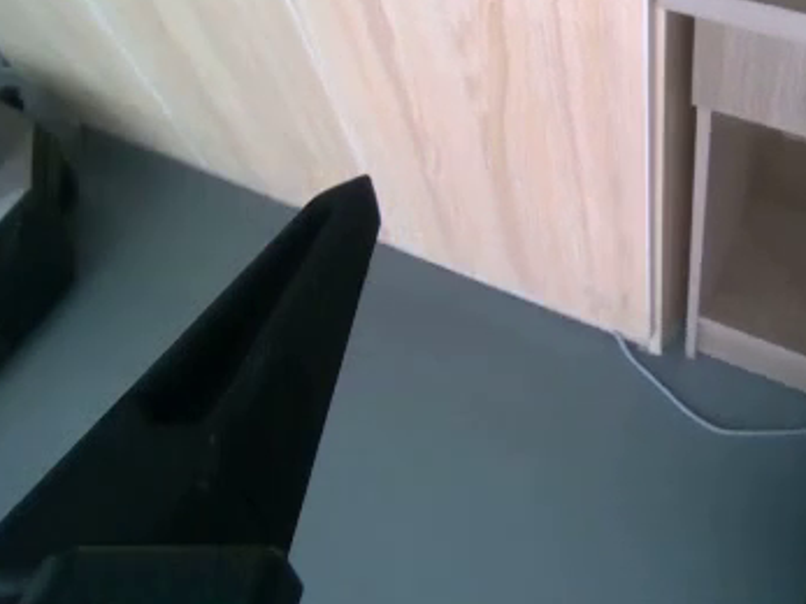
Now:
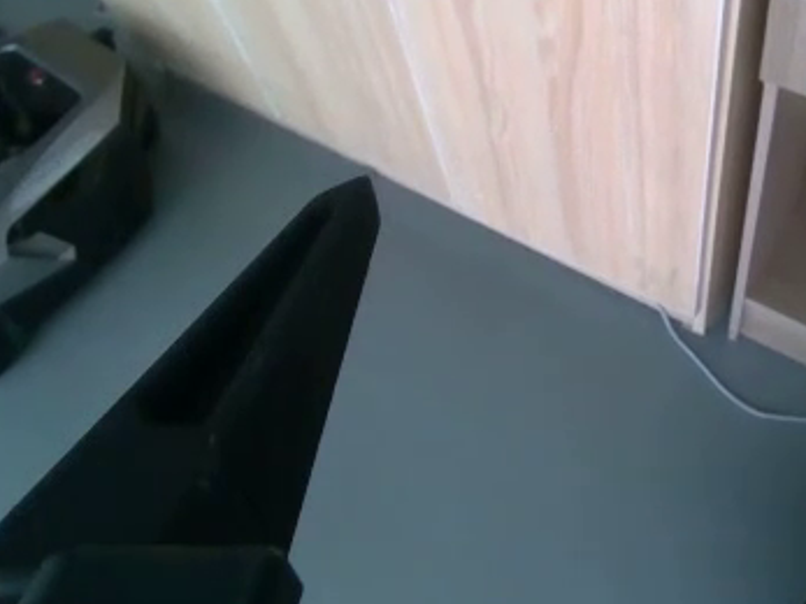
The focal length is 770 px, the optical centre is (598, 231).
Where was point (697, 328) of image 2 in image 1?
[654, 350]
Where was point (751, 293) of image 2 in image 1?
[704, 312]
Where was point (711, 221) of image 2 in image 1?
[657, 246]
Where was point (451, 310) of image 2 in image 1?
[401, 352]
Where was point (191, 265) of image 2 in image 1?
[123, 329]
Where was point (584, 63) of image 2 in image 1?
[513, 98]
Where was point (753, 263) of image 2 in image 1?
[704, 283]
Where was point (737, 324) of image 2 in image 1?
[693, 342]
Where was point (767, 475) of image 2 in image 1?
[735, 493]
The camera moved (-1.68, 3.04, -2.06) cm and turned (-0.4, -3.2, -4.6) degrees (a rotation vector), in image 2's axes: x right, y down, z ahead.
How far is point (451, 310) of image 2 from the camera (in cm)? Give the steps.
Match in image 1: (401, 352)
Lens distortion: small
Without the rotation = (401, 352) rotated by (0.4, 3.2, 4.6) degrees = (438, 331)
Parallax in y = 331 - 310 = 21 px
Pixels from centre = 331 - 231 = 100 px
Depth = (focal length · move down - pixels from centre · move ahead) / parallax = (770 · 3.04 - 100 · (-2.06)) / 21 = (2340.8 - (-206)) / 21 = 2546.8 / 21 = 121.3 cm
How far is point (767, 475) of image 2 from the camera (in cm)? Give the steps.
Match in image 1: (735, 493)
Lens distortion: small
Without the rotation = (735, 493) rotated by (0.4, 3.2, 4.6) degrees = (758, 502)
Parallax in y = 502 - 475 = 27 px
Pixels from centre = 502 - 231 = 271 px
Depth = (focal length · move down - pixels from centre · move ahead) / parallax = (770 · 3.04 - 271 · (-2.06)) / 27 = (2340.8 - (-558.26)) / 27 = 2899.06 / 27 = 107.4 cm
